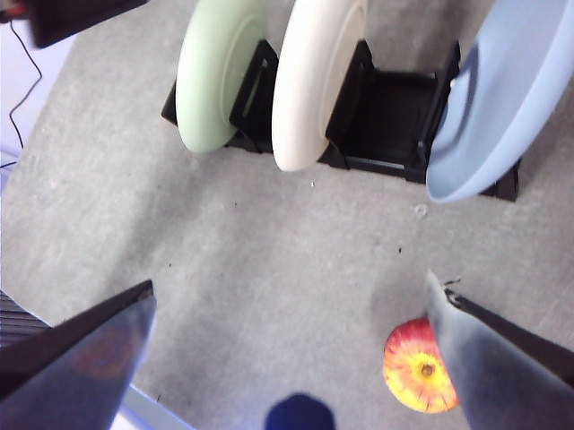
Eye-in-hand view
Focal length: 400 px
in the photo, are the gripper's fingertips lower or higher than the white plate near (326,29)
Lower.
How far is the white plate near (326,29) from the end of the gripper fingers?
9.7 inches.
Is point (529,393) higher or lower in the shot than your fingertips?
Lower.
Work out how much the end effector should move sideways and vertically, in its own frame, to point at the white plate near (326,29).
1.0 inches right / 3.6 inches up.
